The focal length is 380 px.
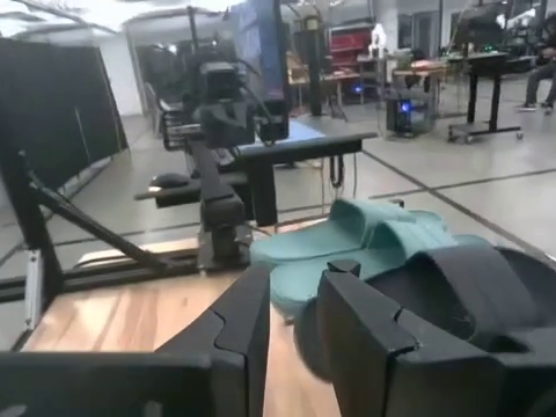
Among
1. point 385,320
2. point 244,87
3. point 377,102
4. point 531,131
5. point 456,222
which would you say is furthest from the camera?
point 377,102

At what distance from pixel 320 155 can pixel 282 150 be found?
0.422ft

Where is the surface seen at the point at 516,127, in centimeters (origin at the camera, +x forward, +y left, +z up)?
(472.6, -290.2, 98.3)

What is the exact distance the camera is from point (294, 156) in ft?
3.922

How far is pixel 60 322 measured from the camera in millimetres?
665

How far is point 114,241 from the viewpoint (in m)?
0.742

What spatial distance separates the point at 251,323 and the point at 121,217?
367.2 centimetres

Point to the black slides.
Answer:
(476, 290)

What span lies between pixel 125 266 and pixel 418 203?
107.83 inches

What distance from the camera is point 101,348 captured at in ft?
1.942

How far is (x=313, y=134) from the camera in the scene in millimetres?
1282

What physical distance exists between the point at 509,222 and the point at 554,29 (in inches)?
134.44

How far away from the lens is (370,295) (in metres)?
0.082

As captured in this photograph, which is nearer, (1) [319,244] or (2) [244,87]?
(1) [319,244]

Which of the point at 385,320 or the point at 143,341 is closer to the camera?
the point at 385,320

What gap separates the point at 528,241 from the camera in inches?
93.64

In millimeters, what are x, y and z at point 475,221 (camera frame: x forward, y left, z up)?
(2700, -1380, -94)

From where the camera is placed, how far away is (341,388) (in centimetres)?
8.4
